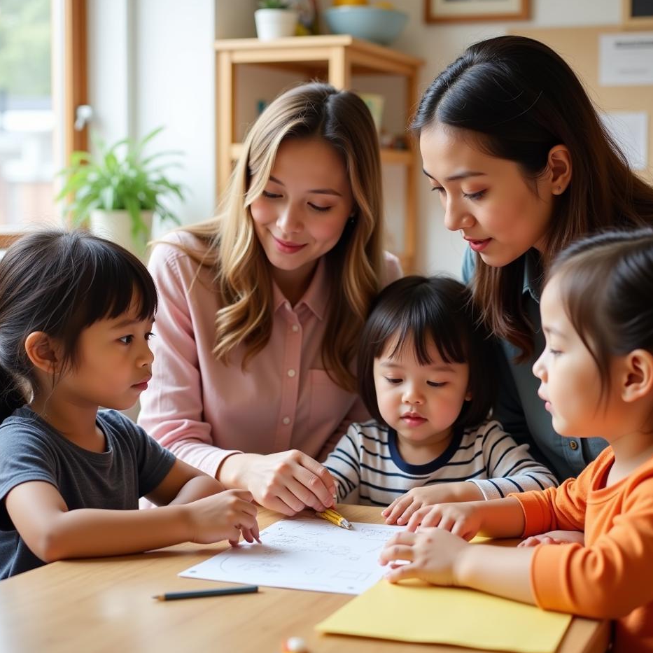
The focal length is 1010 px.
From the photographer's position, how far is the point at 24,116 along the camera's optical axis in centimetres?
327

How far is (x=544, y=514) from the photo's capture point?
1.33 metres

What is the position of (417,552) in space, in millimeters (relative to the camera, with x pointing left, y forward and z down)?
(-101, 1117, 250)

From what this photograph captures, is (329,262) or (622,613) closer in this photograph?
(622,613)

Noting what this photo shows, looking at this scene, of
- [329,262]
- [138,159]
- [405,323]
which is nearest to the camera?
[405,323]

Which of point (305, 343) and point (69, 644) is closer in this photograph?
point (69, 644)

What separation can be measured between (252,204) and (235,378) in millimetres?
329

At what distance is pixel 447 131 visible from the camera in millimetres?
1557

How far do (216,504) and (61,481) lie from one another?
257 millimetres

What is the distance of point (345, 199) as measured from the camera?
1.92 meters

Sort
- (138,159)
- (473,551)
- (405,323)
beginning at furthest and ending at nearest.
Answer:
(138,159)
(405,323)
(473,551)

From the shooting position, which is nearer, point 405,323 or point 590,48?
point 405,323

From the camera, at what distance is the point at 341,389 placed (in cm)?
198

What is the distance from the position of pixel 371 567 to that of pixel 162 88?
255cm

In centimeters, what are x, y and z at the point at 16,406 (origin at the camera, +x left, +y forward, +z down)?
(45, 147, 12)

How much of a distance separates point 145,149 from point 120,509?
2.16 meters

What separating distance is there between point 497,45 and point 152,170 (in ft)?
6.04

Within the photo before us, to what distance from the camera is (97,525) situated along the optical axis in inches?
47.4

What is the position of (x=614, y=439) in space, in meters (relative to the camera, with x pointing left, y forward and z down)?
(-0.33, 1.15, 0.13)

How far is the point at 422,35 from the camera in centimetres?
375

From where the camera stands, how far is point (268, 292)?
75.8 inches

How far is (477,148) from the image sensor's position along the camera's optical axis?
1532 mm

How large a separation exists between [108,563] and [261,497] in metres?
0.32
